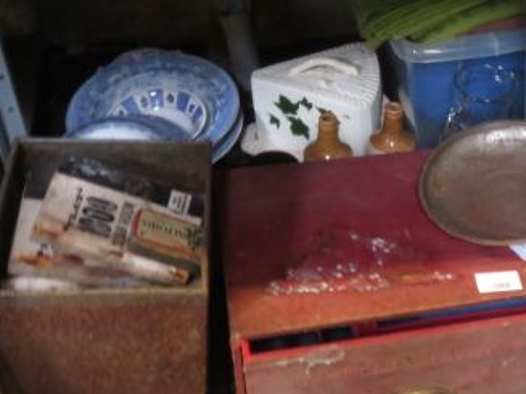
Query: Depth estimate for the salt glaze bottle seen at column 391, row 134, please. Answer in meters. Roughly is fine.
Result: Roughly 1.87 meters from the viewpoint.
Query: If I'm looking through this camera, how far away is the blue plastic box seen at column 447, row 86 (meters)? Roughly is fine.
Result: About 1.91 meters from the camera.
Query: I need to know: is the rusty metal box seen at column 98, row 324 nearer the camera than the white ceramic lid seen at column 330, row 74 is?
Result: Yes.
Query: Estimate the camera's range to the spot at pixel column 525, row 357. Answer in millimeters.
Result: Approximately 1615 millimeters.
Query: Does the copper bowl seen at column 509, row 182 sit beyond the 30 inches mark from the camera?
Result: Yes.
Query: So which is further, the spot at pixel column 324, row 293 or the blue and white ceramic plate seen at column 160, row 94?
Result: The blue and white ceramic plate seen at column 160, row 94, I'd say.
